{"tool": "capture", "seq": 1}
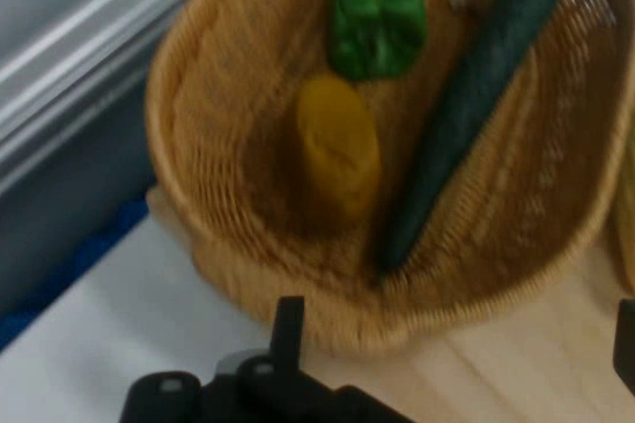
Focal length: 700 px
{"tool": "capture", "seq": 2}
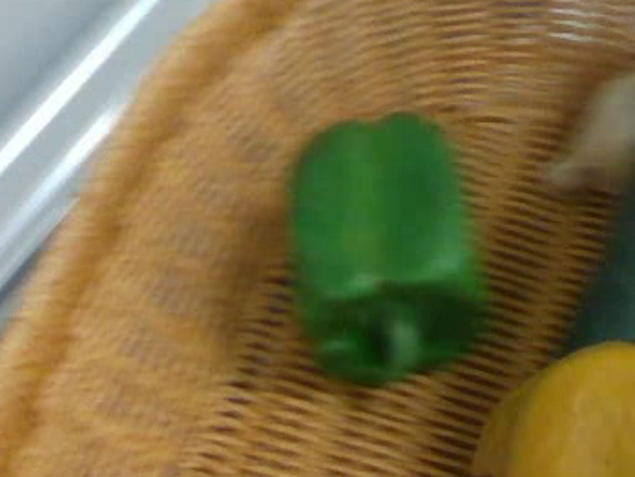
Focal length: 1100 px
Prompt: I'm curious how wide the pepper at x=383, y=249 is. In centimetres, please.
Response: Around 6.1 centimeters

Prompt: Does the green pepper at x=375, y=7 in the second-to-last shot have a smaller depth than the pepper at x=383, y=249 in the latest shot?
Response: No

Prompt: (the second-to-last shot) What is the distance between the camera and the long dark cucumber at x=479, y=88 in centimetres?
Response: Around 41.8 centimeters

